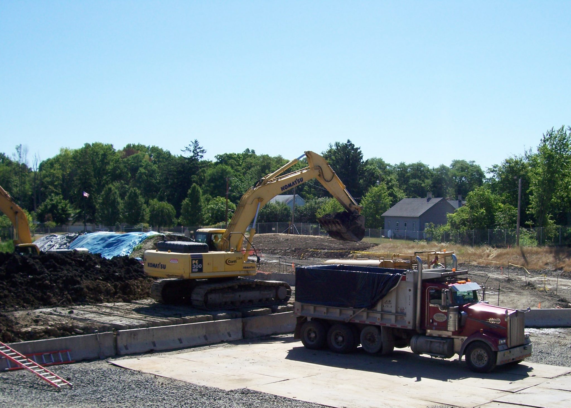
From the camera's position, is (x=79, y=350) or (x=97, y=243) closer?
(x=79, y=350)

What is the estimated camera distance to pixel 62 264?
22.9 m

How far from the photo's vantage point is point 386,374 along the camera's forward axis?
12703 millimetres

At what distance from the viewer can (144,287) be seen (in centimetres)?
2247

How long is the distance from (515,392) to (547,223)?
40.9 m

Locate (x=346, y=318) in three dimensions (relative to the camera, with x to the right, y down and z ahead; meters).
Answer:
(1.58, 3.00, 14.71)

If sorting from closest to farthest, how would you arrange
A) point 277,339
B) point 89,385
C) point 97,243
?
point 89,385 → point 277,339 → point 97,243

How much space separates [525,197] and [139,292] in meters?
46.8

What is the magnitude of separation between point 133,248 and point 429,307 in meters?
25.4

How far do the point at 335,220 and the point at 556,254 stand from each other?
25657 mm

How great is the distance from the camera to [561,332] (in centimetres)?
1866

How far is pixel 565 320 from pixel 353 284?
9.61 metres

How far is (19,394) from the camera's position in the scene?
10.3 metres

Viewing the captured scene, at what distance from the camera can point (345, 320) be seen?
1469cm

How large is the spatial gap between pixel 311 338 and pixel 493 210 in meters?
43.1

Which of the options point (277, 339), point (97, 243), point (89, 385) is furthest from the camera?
point (97, 243)

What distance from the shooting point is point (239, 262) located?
19.9 m

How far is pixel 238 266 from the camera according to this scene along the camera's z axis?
65.4ft

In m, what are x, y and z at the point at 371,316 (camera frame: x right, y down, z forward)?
(2.20, 2.88, 14.38)

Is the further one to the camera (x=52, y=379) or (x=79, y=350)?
(x=79, y=350)

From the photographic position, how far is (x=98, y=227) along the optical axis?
7050cm

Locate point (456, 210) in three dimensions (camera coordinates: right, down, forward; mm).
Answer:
(20087, 786, 66125)

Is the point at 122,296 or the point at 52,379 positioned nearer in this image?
the point at 52,379
